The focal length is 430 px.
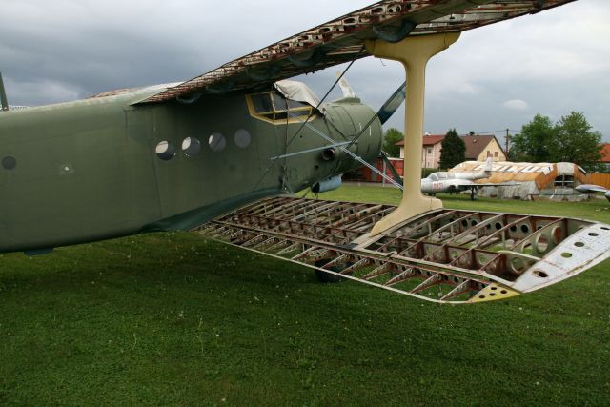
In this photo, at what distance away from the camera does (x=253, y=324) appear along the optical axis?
5516 millimetres

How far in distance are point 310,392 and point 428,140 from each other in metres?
78.8

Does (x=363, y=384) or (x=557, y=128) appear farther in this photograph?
(x=557, y=128)

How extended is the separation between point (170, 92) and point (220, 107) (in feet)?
3.48

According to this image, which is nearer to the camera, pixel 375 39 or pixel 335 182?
pixel 375 39

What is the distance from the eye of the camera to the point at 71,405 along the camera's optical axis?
148 inches

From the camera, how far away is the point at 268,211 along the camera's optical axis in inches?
268

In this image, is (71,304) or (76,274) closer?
(71,304)

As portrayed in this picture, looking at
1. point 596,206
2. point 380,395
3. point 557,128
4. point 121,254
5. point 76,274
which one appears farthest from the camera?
point 557,128

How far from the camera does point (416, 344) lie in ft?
16.3

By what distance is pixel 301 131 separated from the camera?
25.9 feet

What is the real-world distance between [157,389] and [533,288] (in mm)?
3295

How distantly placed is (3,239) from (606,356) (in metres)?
7.41

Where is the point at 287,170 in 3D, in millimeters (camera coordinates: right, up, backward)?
(-318, 601, -7812)

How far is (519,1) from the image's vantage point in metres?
3.59

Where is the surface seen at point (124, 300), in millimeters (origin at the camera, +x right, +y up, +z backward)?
(-2652, -1427, -6367)

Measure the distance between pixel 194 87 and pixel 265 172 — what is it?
2.25 meters

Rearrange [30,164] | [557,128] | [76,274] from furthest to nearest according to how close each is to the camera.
[557,128], [76,274], [30,164]

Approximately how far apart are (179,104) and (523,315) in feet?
18.8

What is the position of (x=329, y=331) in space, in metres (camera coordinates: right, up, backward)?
(0.30, -1.57, -5.34)

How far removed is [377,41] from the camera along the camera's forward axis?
4289 mm

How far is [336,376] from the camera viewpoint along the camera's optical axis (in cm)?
428

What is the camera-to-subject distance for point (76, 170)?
5867 mm
